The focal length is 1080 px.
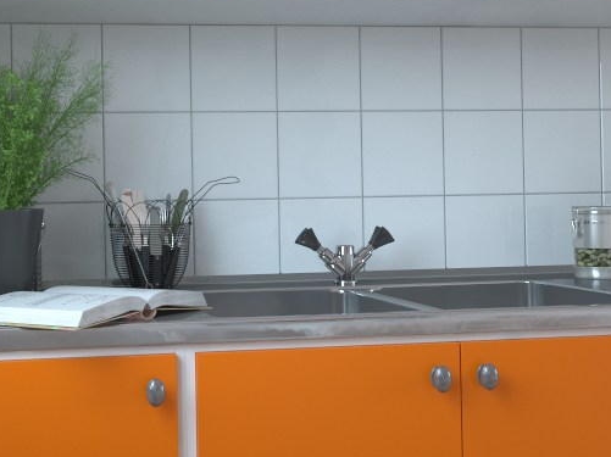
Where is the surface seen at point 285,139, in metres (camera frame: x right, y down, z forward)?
(-0.04, -0.19, 2.32)

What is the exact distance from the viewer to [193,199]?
7.44ft

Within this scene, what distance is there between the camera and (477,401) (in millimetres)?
1719

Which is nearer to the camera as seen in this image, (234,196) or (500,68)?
(234,196)

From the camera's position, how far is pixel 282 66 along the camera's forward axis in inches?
91.1

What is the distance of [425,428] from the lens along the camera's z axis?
5.57 ft

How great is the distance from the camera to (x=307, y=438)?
165 cm

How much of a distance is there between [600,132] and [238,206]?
851 millimetres

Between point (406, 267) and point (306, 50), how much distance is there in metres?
0.52

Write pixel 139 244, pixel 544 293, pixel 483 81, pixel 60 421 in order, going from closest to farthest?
1. pixel 60 421
2. pixel 139 244
3. pixel 544 293
4. pixel 483 81

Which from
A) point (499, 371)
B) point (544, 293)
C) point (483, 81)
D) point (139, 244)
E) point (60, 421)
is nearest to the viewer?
point (60, 421)

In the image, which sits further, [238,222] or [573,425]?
[238,222]

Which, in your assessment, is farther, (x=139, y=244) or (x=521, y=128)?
(x=521, y=128)

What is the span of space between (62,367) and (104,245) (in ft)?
2.30

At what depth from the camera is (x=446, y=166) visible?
7.94ft

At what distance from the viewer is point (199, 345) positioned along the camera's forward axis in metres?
1.61

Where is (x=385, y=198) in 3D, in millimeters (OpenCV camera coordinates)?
(172, -67, 2386)

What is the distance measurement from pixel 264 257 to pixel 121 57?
0.52m

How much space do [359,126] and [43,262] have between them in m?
0.74

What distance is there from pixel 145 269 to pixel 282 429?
1.96ft

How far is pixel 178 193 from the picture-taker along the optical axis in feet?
7.40

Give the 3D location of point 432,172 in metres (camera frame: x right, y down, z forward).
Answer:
(0.27, -0.12, 2.41)

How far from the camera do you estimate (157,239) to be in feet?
7.12
